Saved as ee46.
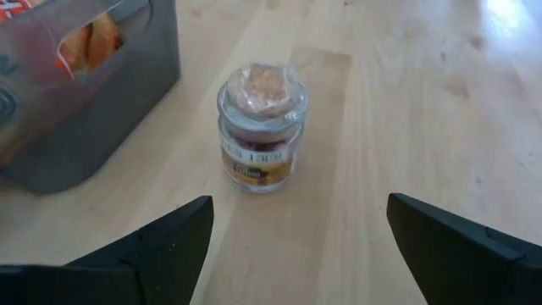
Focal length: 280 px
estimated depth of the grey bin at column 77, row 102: 118mm
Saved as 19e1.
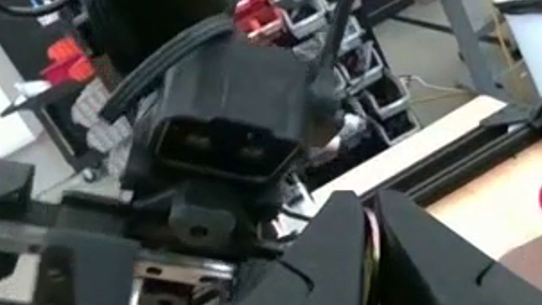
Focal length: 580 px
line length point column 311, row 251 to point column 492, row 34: 3277mm
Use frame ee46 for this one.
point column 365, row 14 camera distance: 272mm
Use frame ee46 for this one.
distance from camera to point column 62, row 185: 132mm
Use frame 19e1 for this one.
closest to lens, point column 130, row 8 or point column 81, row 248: point column 81, row 248
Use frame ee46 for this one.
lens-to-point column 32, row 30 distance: 91mm
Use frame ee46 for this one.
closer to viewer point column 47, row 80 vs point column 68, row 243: point column 47, row 80
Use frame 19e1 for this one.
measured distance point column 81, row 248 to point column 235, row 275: 60mm
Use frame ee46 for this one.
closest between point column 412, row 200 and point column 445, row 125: point column 412, row 200
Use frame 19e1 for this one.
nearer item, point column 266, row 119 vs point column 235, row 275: point column 266, row 119
